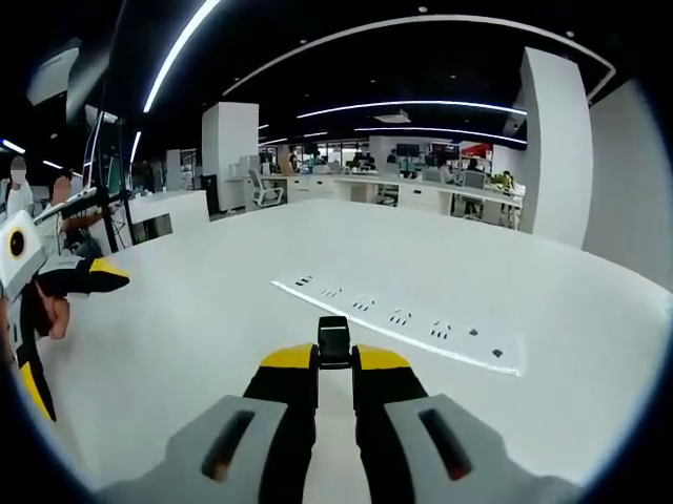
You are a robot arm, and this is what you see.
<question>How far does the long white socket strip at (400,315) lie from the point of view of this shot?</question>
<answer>About 210 millimetres from the camera.</answer>
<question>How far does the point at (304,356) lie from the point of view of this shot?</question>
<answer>About 97 millimetres from the camera.</answer>
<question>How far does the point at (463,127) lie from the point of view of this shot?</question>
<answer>About 4136 millimetres from the camera.</answer>
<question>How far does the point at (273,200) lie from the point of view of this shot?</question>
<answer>About 3100 millimetres from the camera.</answer>
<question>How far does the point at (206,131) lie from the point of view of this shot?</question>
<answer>About 3948 millimetres from the camera.</answer>
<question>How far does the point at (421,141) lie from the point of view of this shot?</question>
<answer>About 4498 millimetres from the camera.</answer>
